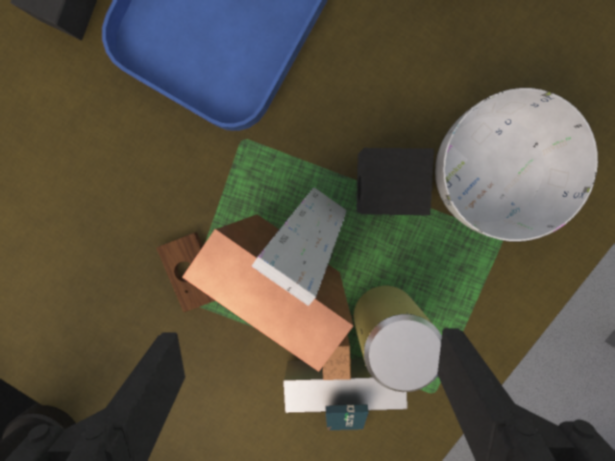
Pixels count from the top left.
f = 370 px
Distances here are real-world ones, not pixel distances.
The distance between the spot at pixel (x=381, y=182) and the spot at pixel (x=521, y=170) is 18 centimetres.
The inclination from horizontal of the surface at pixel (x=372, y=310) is 90°.
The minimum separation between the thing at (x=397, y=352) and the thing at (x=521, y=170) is 10 centimetres.
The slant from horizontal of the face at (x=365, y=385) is 0°.
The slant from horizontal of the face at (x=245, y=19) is 0°.
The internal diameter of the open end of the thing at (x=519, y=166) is 14 centimetres.
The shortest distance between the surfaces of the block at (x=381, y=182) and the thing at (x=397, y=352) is 9 centimetres.
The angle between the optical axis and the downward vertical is 6°.
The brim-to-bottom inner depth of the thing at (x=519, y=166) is 6 centimetres.
